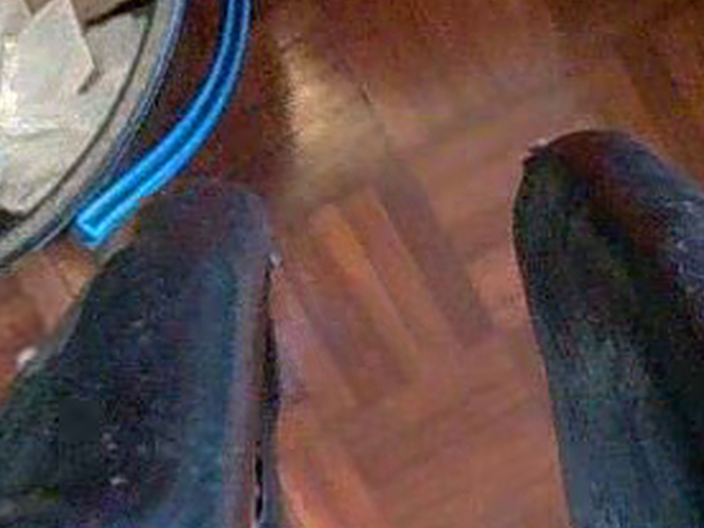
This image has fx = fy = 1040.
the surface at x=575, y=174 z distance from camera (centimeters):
8.5
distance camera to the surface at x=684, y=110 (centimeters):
65.8
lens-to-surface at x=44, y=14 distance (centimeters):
47.8
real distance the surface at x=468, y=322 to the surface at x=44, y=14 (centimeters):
32.5
